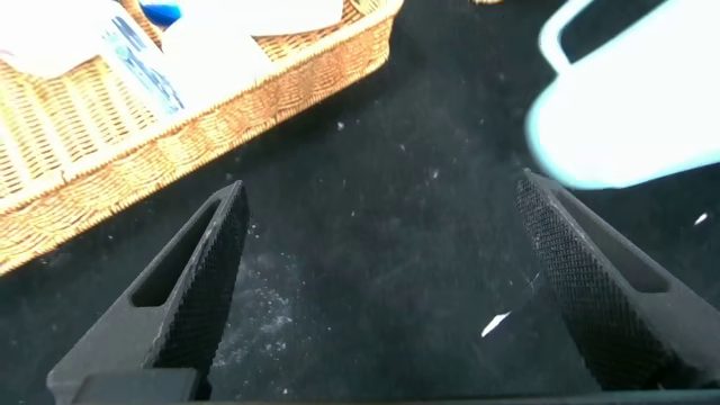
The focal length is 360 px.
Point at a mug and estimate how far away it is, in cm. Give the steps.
Pixel: (623, 125)
Edge pixels: (623, 32), (623, 187)
Size in pixels = 187 - 32 = 155 px
True size: about 7.8 cm
Distance from the camera = focal length * true size / size in pixels = 360 * 7.8 / 155 = 18.1 cm
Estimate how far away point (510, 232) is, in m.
0.295
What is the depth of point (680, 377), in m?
0.063
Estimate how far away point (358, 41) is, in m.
0.282
